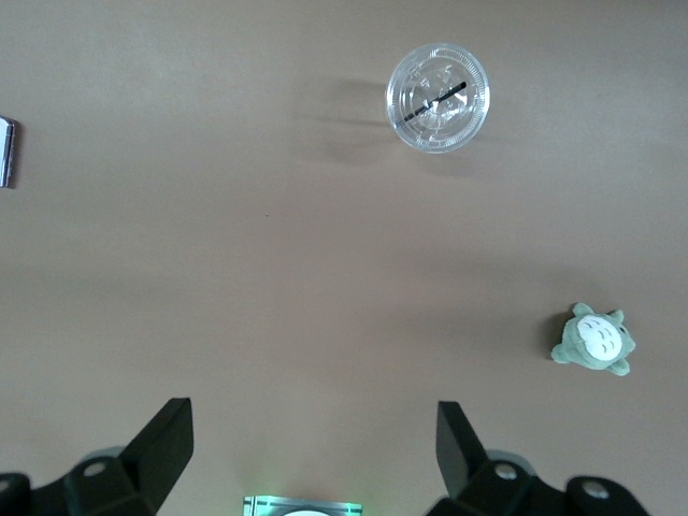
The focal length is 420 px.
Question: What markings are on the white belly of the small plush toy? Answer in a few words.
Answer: Small dark curved marks

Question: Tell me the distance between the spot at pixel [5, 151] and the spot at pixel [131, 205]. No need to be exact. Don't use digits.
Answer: one hundred fifty-seven millimetres

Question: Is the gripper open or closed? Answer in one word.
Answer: Open

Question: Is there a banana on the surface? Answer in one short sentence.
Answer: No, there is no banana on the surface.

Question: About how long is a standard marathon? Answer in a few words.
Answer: About 42 kilometres

